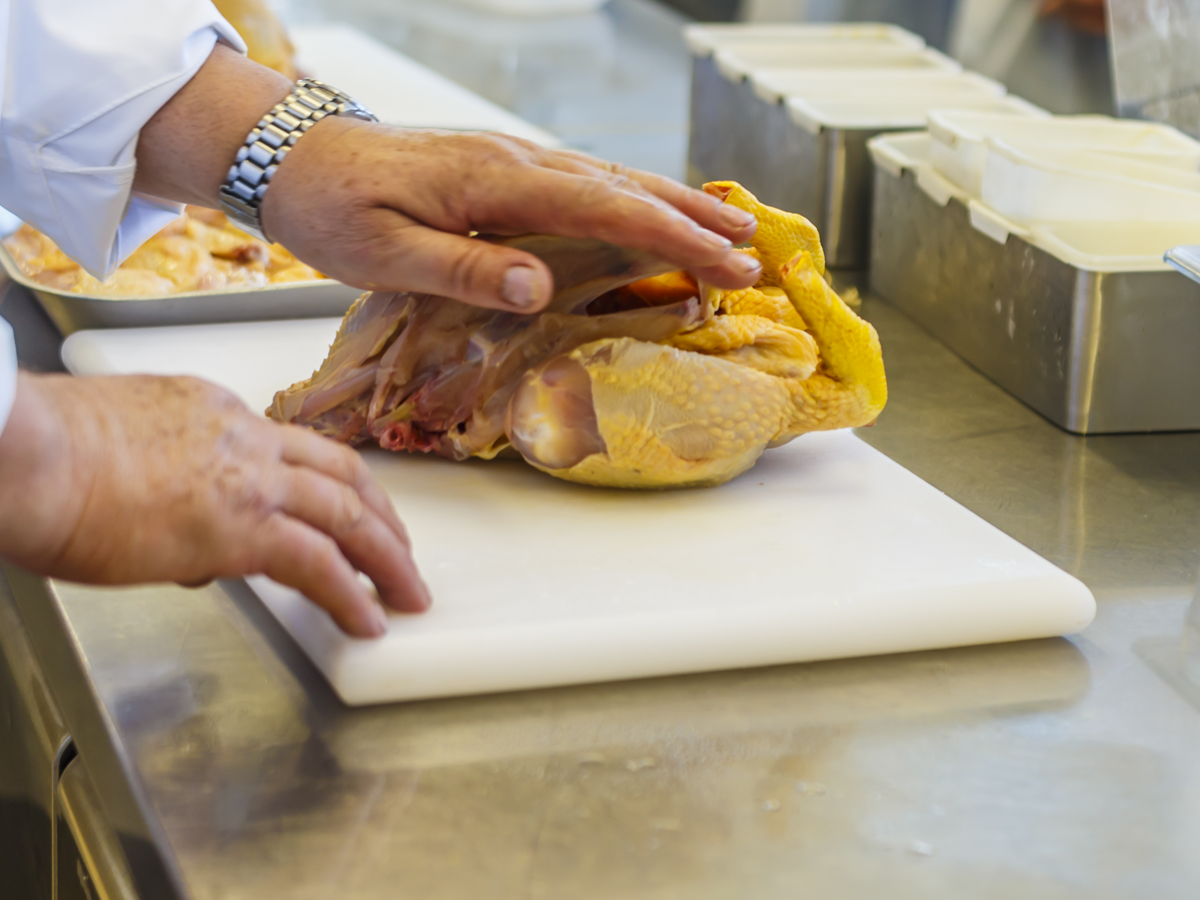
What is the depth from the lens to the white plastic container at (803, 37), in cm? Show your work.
Edge pixels: (683, 38), (921, 38)
Actual size parallel to the image plane ≈ 21.3 cm
Size in the image = 921 - 683 = 238 px
Focal length ≈ 1990 px
Depth = focal length · actual size / size in the image = 1990 · 21.3 / 238 = 178.1 cm
